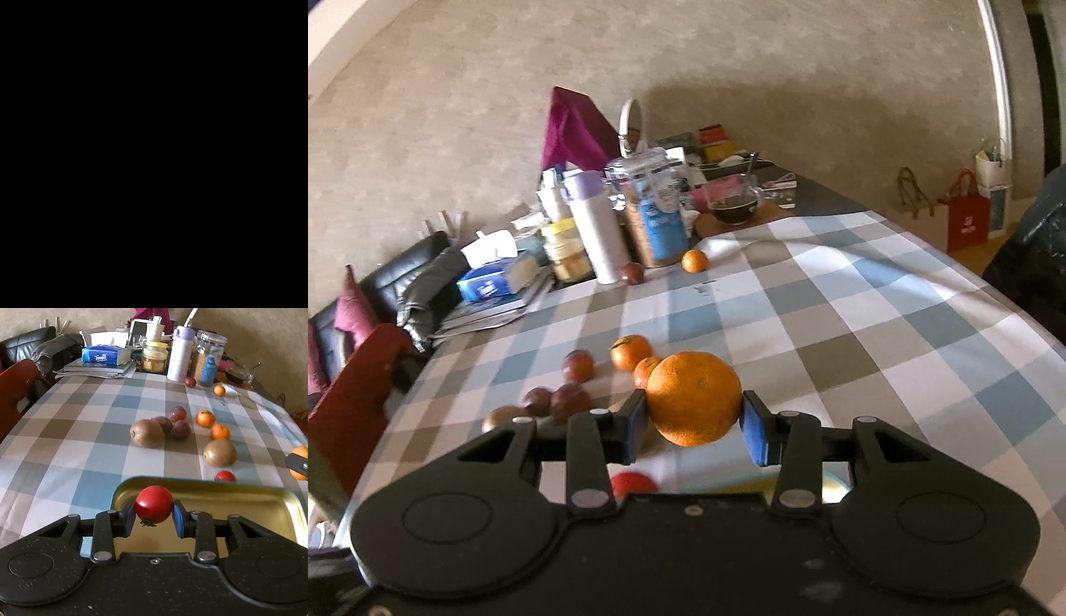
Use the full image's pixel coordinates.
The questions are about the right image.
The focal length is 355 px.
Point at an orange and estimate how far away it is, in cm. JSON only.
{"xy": [695, 398], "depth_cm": 12.7}
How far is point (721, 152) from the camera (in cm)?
146.3
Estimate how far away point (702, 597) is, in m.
0.04
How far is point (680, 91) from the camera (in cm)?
140.0
